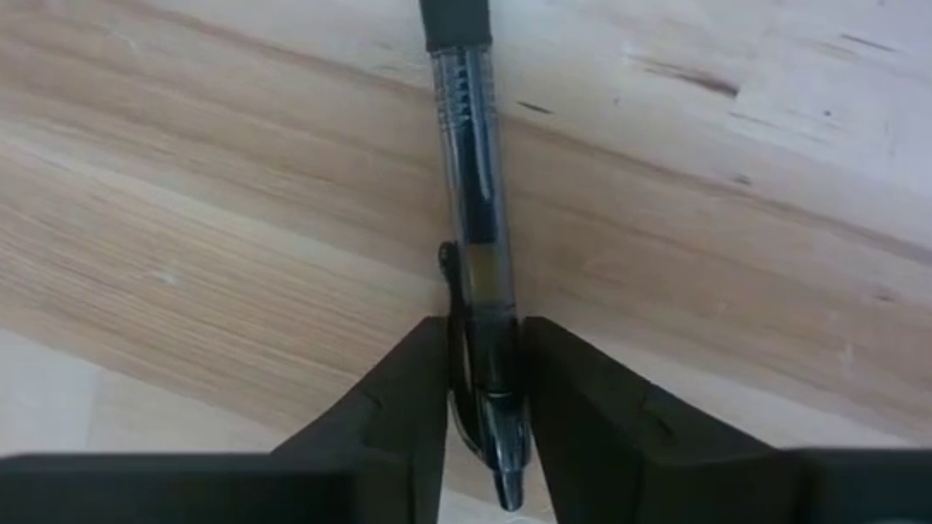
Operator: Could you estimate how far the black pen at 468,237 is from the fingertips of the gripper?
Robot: Roughly 3 centimeters.
